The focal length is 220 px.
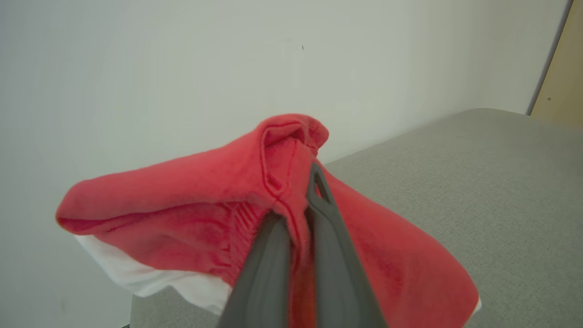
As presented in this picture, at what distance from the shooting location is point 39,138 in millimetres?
284

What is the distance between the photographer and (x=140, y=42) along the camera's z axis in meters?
0.29

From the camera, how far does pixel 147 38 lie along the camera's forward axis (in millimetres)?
289

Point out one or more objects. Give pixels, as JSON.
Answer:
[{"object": "garment", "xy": [205, 196]}]
